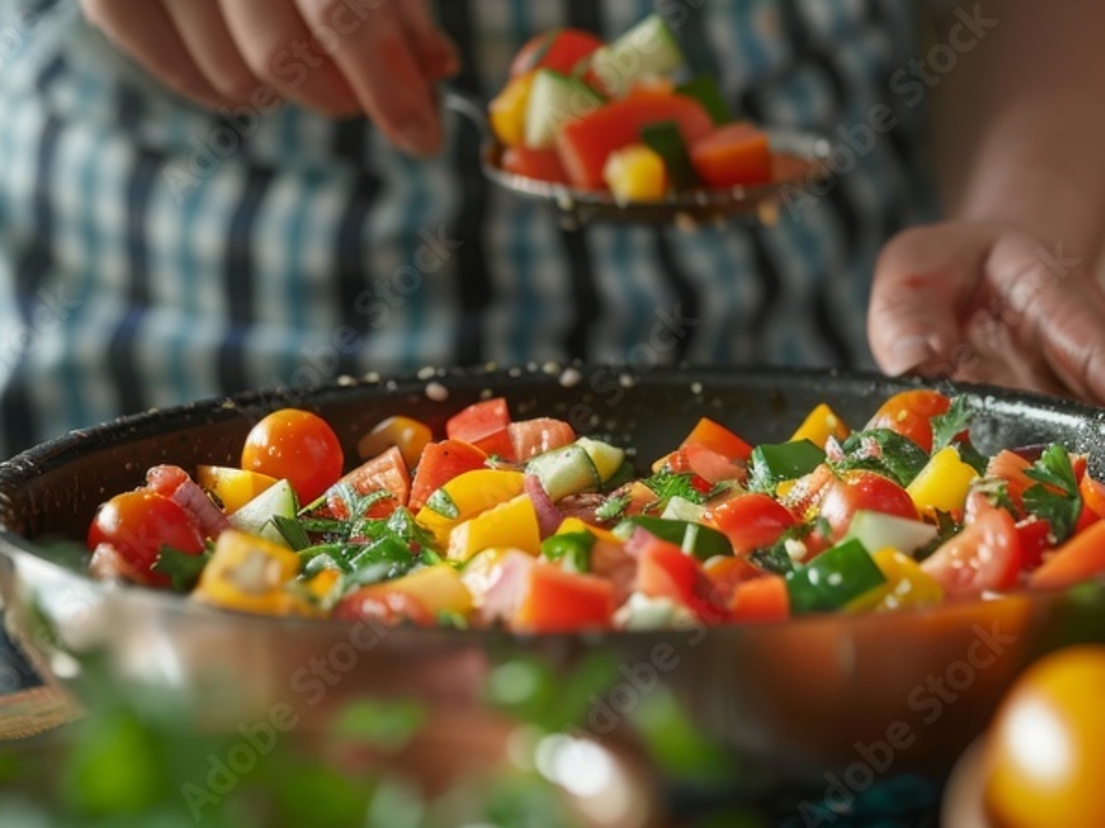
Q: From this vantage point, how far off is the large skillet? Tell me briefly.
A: Its depth is about 71.0 cm.
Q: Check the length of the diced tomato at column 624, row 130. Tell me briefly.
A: Best guess, 4.7 cm.
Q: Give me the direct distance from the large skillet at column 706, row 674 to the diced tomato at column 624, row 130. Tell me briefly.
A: Straight line: 32.4 cm.
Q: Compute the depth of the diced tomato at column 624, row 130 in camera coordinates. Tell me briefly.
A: About 100.2 cm.
